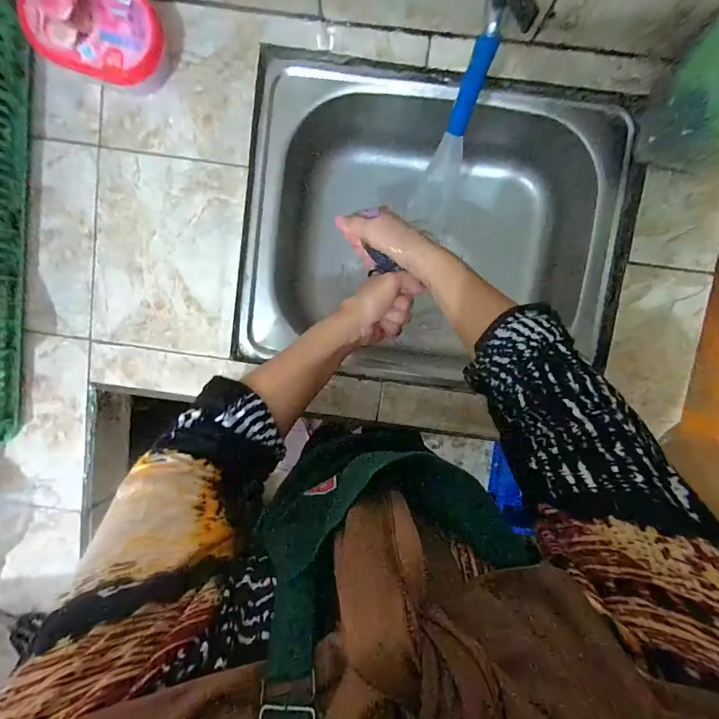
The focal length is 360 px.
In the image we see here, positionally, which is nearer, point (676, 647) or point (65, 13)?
point (676, 647)

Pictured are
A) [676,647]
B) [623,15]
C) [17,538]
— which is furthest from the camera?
[17,538]

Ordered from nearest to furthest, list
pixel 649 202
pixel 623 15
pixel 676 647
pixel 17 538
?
1. pixel 676 647
2. pixel 623 15
3. pixel 649 202
4. pixel 17 538

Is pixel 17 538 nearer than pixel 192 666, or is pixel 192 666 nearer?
pixel 192 666

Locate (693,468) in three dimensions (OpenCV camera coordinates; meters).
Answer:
(0.649, 0.211, 0.704)

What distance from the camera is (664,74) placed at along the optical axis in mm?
398

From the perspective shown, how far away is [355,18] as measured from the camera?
1.387 feet

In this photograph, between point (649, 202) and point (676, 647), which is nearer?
point (676, 647)

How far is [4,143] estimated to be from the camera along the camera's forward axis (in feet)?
1.46

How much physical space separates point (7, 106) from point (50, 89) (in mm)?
53

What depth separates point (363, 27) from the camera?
1.403 ft

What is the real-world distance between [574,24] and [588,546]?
51.7 centimetres

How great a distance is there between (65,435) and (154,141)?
0.41m

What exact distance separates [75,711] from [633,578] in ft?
0.91

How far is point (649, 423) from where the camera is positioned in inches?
18.58

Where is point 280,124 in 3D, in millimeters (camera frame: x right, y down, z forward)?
(-104, -309, 477)

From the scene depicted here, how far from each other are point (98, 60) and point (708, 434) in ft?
3.49

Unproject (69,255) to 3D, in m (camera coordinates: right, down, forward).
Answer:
(-0.384, -0.138, 0.479)

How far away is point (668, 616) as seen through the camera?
0.18m

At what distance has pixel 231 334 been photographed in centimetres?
48.8

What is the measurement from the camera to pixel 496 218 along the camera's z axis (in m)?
0.61

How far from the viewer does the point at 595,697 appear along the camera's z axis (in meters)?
0.16

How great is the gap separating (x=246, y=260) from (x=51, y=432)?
0.36 meters
